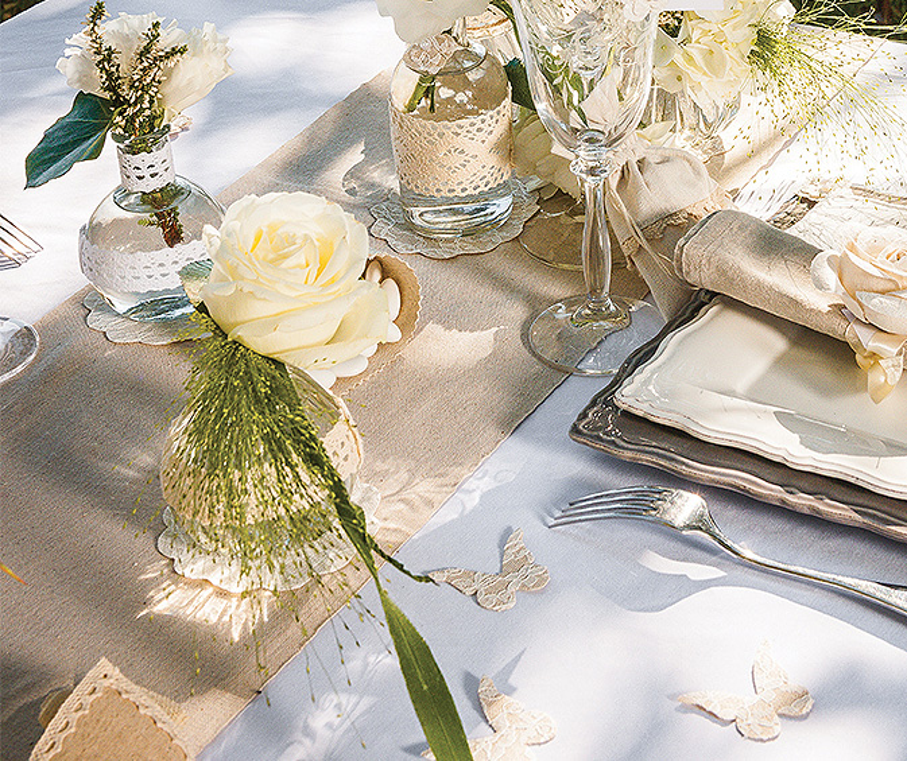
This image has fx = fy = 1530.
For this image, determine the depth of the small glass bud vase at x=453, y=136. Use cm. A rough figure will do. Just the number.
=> 87
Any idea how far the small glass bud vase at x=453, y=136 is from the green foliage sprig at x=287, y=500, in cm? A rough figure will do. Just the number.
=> 33
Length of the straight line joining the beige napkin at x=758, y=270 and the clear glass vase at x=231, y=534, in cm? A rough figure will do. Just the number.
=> 29
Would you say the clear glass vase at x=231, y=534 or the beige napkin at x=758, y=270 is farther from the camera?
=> beige napkin
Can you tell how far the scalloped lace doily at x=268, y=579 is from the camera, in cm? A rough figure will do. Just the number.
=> 67
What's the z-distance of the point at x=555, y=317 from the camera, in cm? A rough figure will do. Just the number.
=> 84
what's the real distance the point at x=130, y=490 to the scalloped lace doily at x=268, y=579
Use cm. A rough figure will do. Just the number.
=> 11
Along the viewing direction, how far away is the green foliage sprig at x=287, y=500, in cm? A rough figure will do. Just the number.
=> 61
